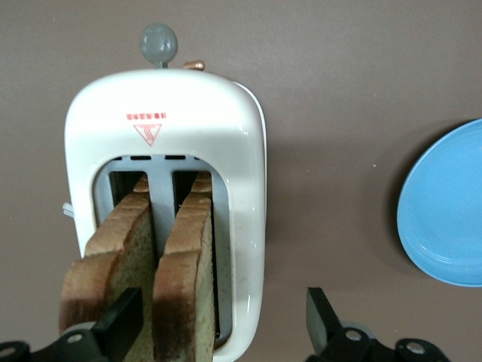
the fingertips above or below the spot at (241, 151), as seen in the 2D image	below
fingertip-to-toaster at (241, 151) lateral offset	right 1 centimetre
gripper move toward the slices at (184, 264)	left 2 centimetres, then up 3 centimetres, then back 2 centimetres
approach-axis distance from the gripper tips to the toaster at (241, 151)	2 centimetres
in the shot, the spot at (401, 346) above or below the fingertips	below
